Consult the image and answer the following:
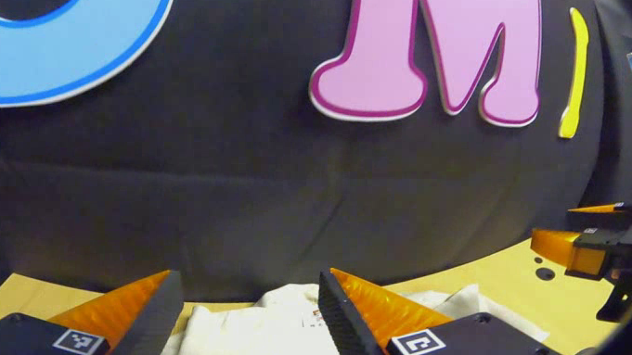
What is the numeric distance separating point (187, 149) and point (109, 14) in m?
0.143

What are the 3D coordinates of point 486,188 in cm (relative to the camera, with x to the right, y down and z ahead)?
(25.6, 2.7, 39.0)

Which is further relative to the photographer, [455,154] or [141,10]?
[455,154]

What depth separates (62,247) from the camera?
0.833 feet

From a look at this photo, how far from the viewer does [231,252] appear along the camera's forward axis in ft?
1.031

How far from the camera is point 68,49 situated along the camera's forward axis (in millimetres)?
145

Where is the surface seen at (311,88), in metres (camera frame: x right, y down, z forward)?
(-0.002, -0.079, 0.224)

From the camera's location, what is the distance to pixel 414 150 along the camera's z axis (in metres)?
0.299

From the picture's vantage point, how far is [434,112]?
0.280m

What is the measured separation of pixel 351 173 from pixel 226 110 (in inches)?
5.46

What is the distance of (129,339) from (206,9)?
0.747 feet

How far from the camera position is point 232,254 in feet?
1.038

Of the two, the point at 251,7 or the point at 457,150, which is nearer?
the point at 251,7

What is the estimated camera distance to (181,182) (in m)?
0.245

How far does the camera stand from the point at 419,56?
238 millimetres

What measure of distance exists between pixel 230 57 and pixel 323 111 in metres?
0.090

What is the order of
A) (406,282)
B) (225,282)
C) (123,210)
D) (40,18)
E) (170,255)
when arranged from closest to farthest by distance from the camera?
(40,18) < (123,210) < (170,255) < (225,282) < (406,282)

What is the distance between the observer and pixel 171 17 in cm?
16.5

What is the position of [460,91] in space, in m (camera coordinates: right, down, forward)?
(0.156, -0.093, 0.272)

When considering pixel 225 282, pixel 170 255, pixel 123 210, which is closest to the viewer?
pixel 123 210

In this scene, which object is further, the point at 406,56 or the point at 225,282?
the point at 225,282

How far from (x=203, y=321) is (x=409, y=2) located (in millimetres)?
481

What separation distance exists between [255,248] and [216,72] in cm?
21.8
